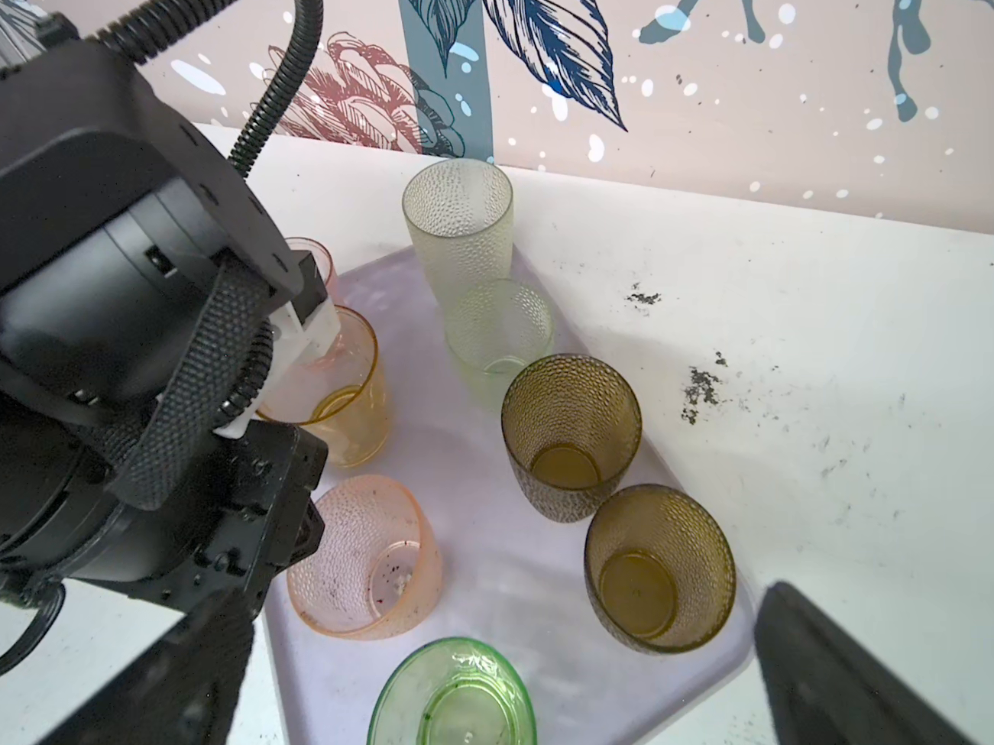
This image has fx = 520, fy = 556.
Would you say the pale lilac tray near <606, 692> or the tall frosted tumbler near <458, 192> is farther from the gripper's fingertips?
The tall frosted tumbler.

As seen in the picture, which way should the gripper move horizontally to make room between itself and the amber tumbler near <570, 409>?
Left.

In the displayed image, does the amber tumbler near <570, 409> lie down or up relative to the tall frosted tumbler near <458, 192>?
Down.

